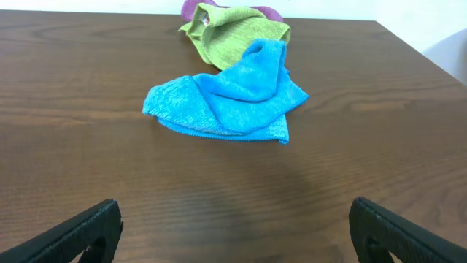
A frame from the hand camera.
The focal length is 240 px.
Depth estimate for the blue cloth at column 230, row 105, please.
roughly 31.0 centimetres
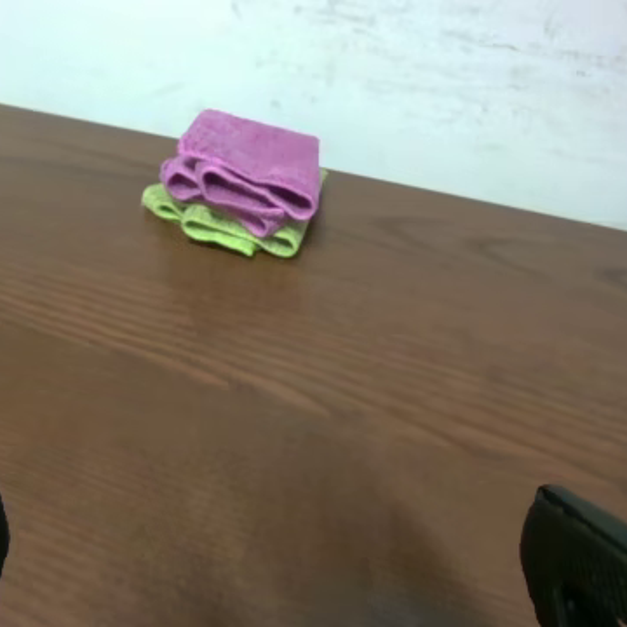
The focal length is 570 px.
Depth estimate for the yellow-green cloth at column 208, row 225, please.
roughly 44.2 centimetres
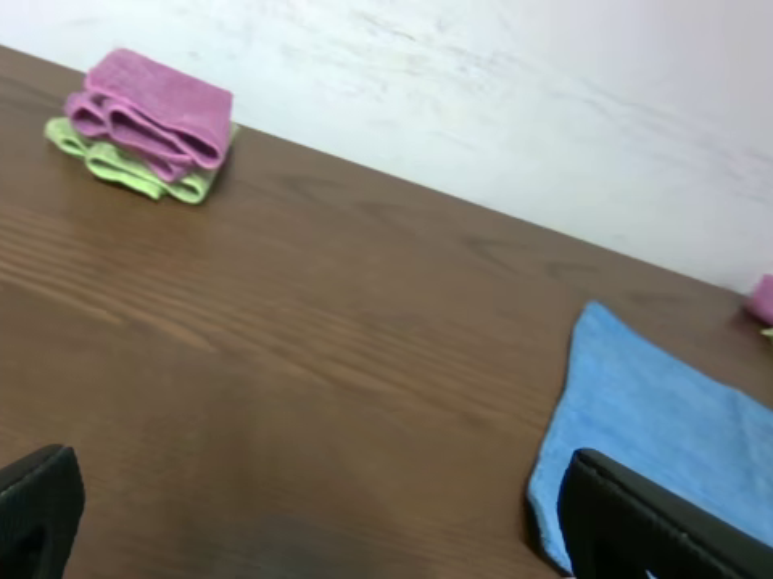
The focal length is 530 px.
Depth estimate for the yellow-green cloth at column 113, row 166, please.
roughly 41.1 centimetres
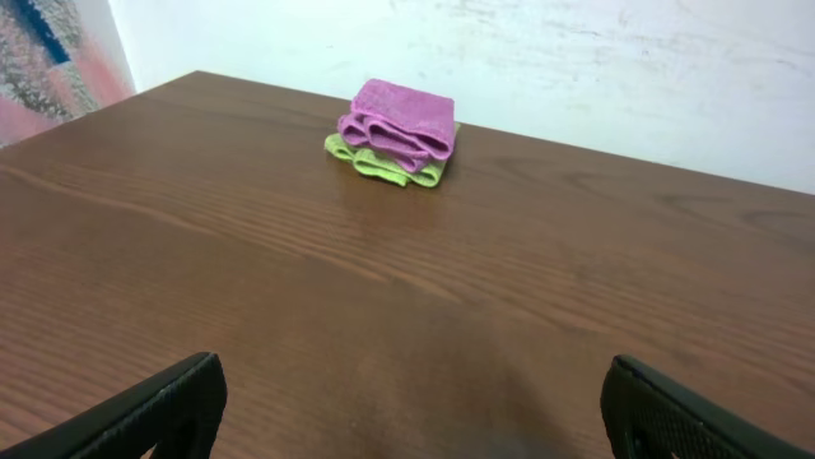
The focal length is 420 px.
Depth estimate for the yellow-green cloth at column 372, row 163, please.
roughly 44.1 centimetres
